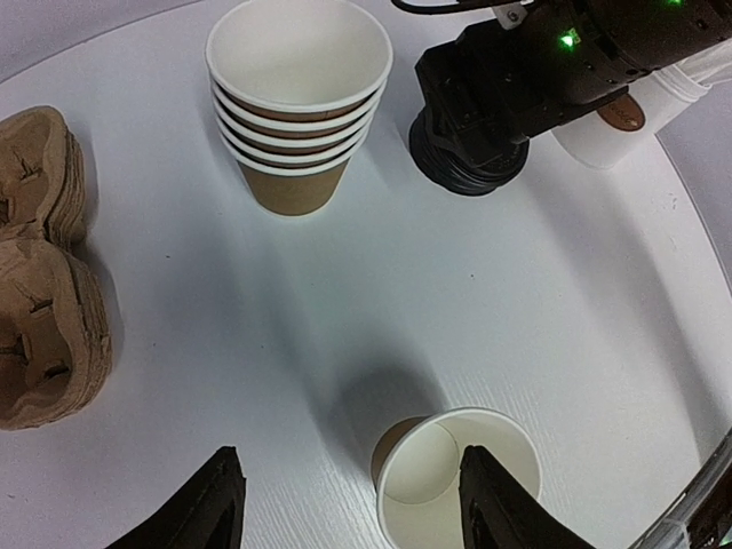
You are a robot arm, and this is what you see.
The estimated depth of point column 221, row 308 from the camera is 0.259 metres.
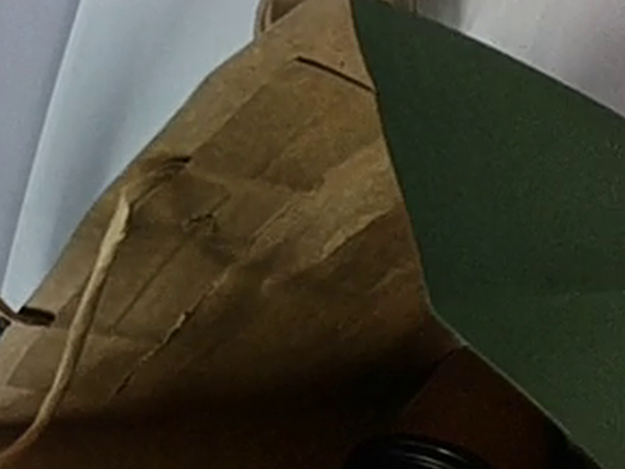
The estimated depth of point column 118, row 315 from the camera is 0.212 metres.
